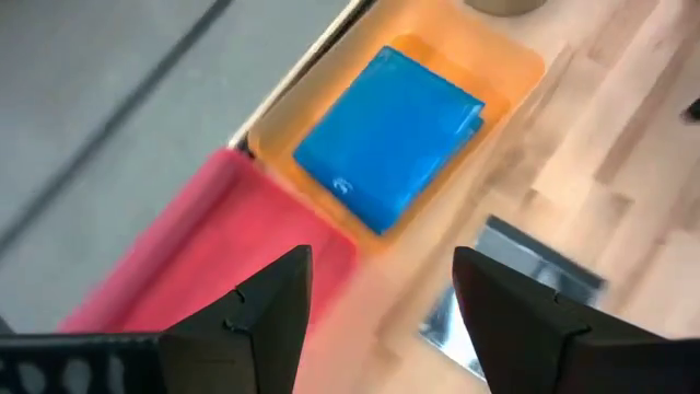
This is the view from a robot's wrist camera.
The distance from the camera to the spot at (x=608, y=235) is 352 millimeters.
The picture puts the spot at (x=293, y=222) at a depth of 395 millimeters.
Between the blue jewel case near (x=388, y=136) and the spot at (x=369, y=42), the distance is 140 millimeters.
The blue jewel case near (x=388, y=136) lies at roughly 384 millimeters from the camera.
